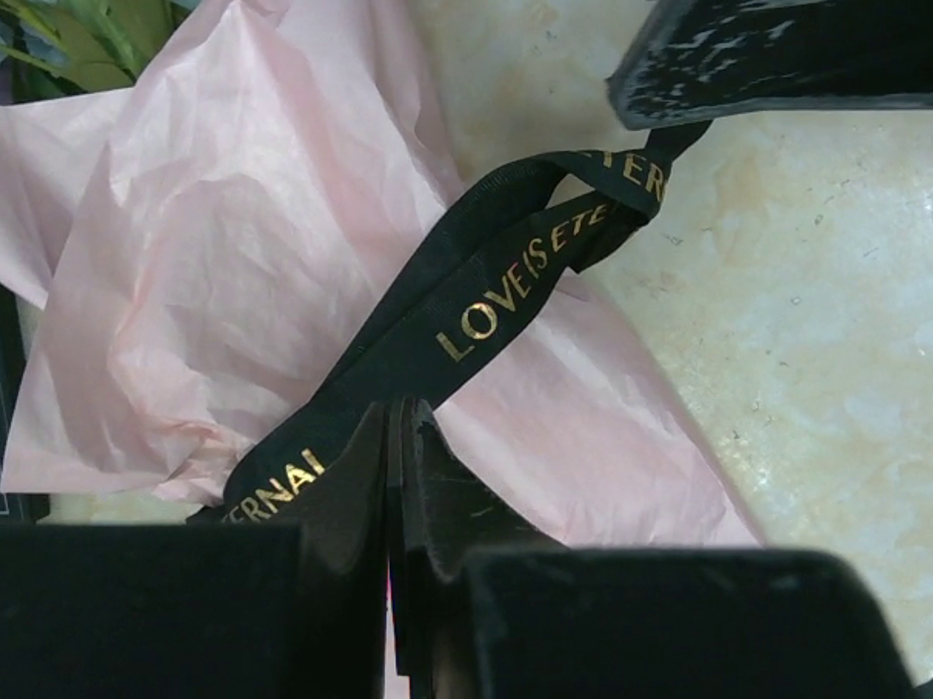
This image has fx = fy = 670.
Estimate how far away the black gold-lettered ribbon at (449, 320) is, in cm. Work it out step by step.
True span ≈ 3.4 cm
Edge pixels: (403, 267), (486, 362)
Apparent span = √((486 - 403)² + (362 - 267)²) = 126 px
Depth = focal length × true span / apparent span = 670 × 3.4 / 126 = 18.1 cm
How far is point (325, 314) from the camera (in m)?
0.212
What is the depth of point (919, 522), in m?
0.230
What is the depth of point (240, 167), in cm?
20.5
